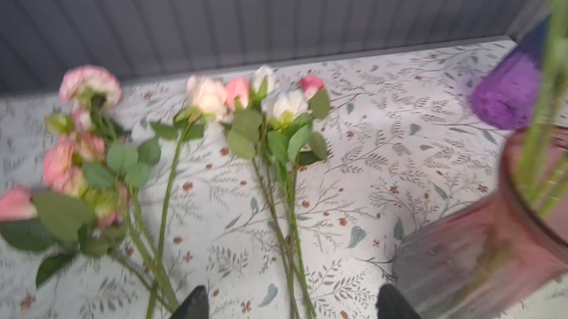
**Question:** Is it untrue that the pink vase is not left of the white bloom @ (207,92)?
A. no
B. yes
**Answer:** A.

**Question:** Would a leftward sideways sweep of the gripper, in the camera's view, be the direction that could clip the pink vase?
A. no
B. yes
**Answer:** A.

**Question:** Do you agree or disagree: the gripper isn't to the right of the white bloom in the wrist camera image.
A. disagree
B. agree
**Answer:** A.

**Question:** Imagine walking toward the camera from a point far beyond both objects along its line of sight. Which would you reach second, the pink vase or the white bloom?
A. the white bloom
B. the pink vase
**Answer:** B.

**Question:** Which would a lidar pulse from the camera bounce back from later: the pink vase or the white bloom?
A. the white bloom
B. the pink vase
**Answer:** A.

